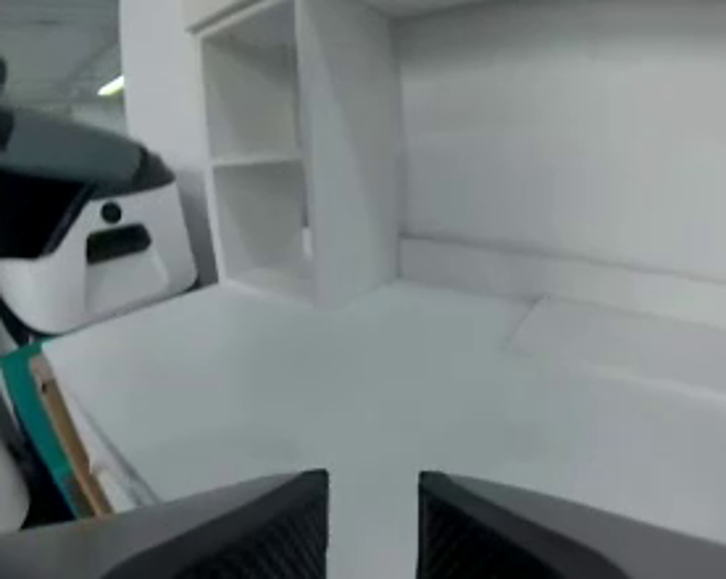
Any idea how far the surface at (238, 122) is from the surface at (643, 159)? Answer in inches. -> approximately 28.5 inches
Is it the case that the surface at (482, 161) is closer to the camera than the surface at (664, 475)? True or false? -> false
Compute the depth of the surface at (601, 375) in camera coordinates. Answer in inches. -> approximately 16.2 inches
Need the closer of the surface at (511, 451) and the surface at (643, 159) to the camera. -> the surface at (511, 451)
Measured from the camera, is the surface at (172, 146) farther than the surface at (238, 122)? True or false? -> true
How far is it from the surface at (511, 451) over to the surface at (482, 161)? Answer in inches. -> approximately 19.2 inches
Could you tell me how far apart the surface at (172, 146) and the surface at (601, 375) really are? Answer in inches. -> approximately 55.0 inches
